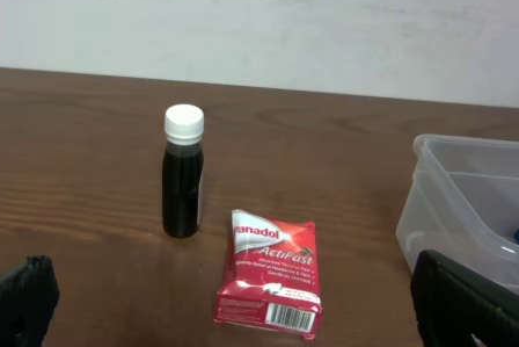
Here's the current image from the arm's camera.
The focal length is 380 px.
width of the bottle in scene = 31 mm
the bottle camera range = 280 mm
